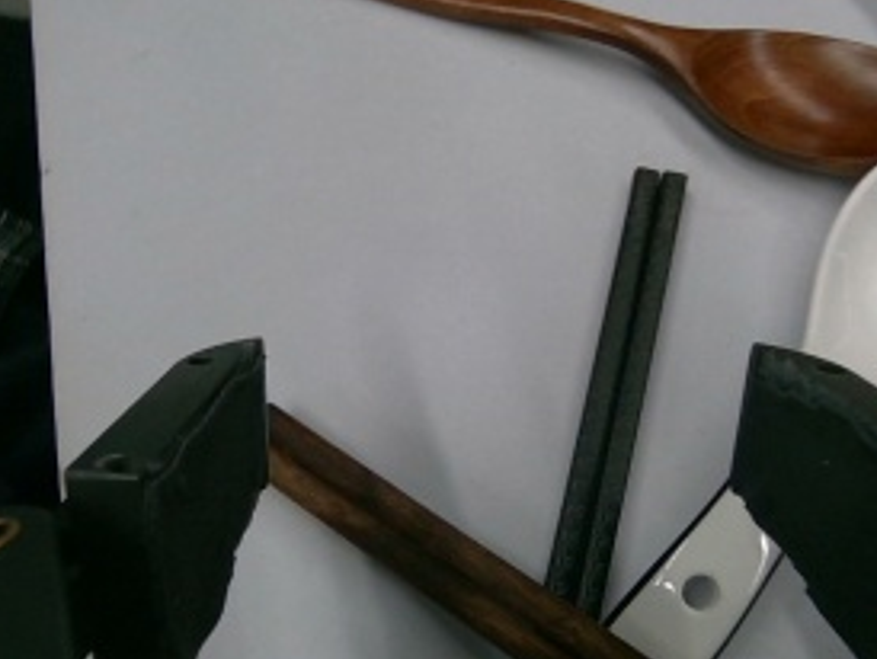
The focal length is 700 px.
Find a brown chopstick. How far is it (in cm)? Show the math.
Location: (520, 615)
Edge pixels: (456, 617), (495, 558)
Apparent size = sqrt((495 - 456)^2 + (617 - 558)^2) = 71 px
Physical size: about 1.2 cm
Distance from the camera = focal length * physical size / apparent size = 700 * 1.2 / 71 = 11.8 cm
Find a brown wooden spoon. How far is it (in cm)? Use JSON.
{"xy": [830, 100], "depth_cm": 15.6}
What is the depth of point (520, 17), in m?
0.188
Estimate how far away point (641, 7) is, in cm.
19.7
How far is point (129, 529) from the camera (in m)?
0.062
